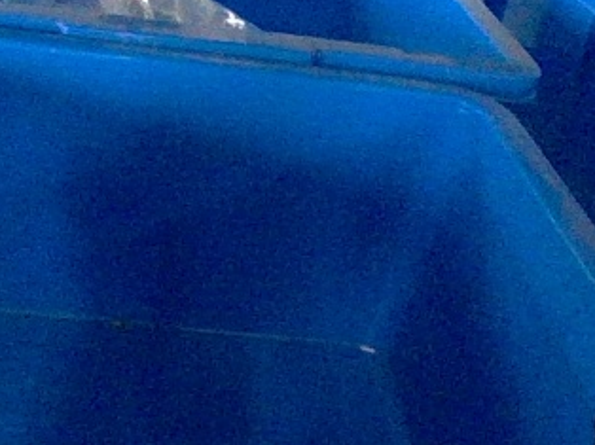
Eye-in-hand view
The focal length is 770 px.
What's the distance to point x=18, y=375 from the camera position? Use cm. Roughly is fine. I'd say 37 centimeters.
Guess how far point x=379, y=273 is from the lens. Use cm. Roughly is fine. The depth is 40 centimeters.
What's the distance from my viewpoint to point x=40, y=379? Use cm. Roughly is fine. Approximately 37 centimeters.
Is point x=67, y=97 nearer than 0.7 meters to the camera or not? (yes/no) Yes
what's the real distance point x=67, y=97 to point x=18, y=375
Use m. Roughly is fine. It's about 0.14 meters.
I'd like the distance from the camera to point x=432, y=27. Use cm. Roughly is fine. Around 51 centimeters.
